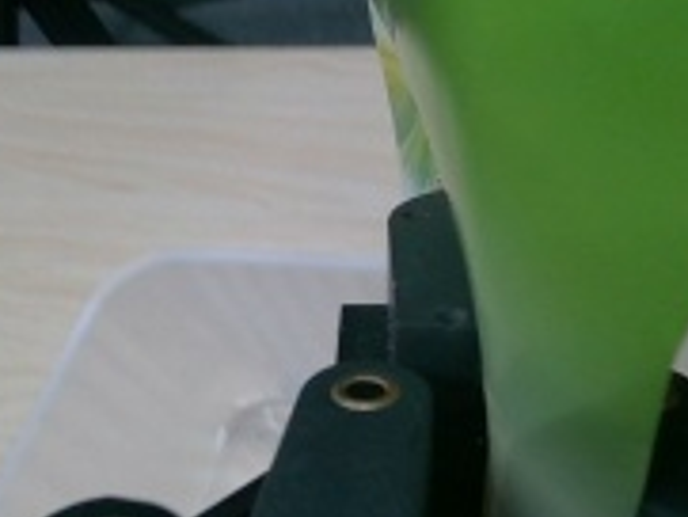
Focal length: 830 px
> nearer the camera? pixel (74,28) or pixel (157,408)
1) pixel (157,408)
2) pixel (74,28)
1
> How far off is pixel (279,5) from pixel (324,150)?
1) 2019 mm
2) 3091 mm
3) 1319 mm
3
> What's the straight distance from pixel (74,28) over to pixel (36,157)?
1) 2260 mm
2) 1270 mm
2
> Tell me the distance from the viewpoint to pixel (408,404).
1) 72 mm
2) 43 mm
1
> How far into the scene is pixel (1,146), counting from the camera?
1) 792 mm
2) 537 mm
2
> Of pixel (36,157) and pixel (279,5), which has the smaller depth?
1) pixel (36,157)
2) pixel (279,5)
1
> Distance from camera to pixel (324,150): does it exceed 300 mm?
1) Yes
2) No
1
